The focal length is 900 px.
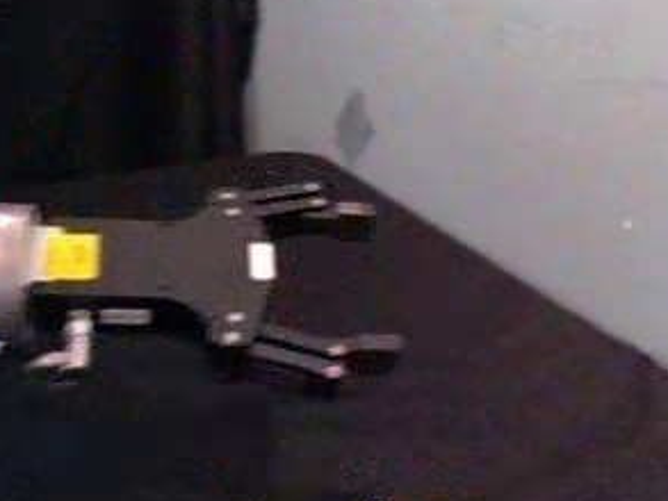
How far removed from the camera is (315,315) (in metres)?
0.61

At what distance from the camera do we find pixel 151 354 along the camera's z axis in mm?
556

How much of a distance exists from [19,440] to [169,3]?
1.953 feet

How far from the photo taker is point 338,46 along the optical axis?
0.83m

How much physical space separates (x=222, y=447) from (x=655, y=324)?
0.28 m

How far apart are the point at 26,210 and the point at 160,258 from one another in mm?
56

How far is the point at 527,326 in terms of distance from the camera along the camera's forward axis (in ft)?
1.95

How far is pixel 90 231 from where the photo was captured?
14.73 inches

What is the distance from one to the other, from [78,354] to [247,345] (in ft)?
0.21

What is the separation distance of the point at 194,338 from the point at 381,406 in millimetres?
178

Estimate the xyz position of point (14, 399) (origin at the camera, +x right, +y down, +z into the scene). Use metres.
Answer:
(-0.181, 0.085, 0.506)

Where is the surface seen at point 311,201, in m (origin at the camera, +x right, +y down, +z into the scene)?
(-0.010, -0.022, 0.408)

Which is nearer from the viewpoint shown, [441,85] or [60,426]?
[60,426]

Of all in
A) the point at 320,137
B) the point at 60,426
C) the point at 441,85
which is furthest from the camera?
the point at 320,137

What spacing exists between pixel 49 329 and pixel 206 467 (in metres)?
0.14

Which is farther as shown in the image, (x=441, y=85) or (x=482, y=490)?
(x=441, y=85)

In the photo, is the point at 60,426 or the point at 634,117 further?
the point at 634,117

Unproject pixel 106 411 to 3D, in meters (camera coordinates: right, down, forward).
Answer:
(-0.127, 0.090, 0.499)

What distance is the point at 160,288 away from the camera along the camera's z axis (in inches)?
14.13

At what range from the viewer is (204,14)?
94.5cm

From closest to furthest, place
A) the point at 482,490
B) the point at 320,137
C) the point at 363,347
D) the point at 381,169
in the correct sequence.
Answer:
1. the point at 363,347
2. the point at 482,490
3. the point at 381,169
4. the point at 320,137

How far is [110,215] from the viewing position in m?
0.76

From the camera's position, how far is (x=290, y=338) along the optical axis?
0.35 m
